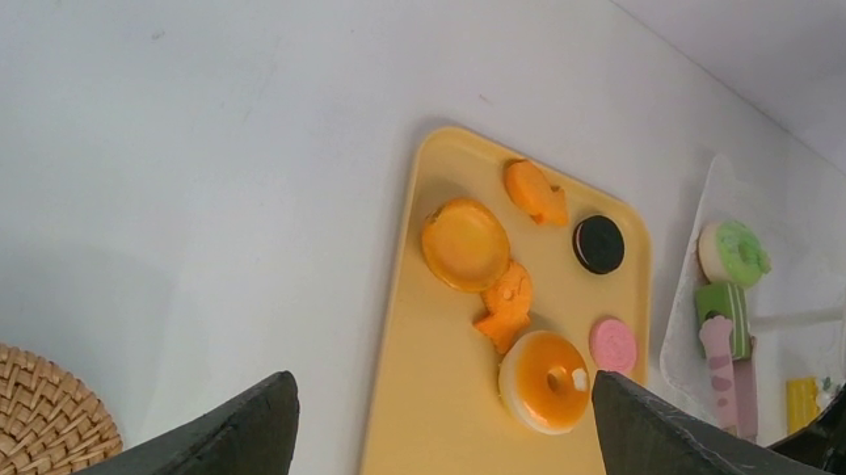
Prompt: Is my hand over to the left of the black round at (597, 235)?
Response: Yes

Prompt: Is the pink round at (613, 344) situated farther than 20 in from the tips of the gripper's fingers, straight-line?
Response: No

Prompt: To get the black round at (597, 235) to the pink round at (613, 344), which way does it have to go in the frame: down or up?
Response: Down

